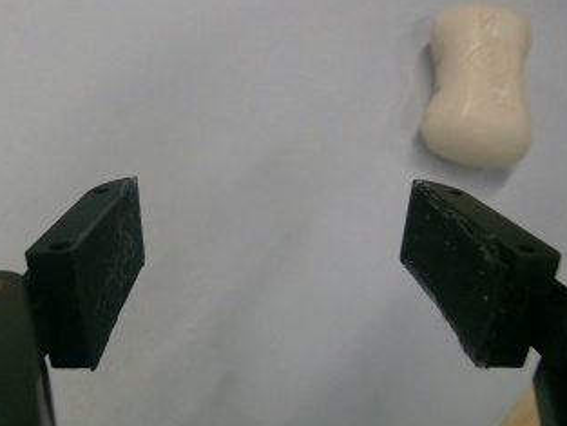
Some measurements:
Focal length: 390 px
Operator: Which lies at the greater depth: the surface at (x=44, y=167) or the surface at (x=557, y=180)? Use a full sentence.
Robot: Of the surface at (x=44, y=167) and the surface at (x=557, y=180), the more remote from the camera is the surface at (x=557, y=180).
Operator: What's the 3D distance the surface at (x=557, y=180) to the surface at (x=234, y=202)? Use a full sentence.
Robot: The Euclidean distance from the surface at (x=557, y=180) to the surface at (x=234, y=202) measures 17.0 centimetres.
Operator: The soap at (x=477, y=86) is how far from the camera? Use a full sentence.
Robot: The range from the camera to the soap at (x=477, y=86) is 19.6 centimetres.
Operator: Say whether the surface at (x=234, y=202) is located less than 10 centimetres from the camera that shot this. Yes or no?
Robot: No
Operator: Please verify whether the lens is less than 50 centimetres from the surface at (x=406, y=165). Yes or no?
Robot: Yes
Operator: How much distance separates the camera from the surface at (x=230, y=187)? Use a full sentence.
Robot: The distance between the camera and the surface at (x=230, y=187) comes out to 19.8 centimetres.
Operator: Give me the direct distance from the surface at (x=230, y=187) to the soap at (x=477, y=86). Use a full sentence.
Robot: Measured point to point, the surface at (x=230, y=187) and the soap at (x=477, y=86) are 12.8 centimetres apart.
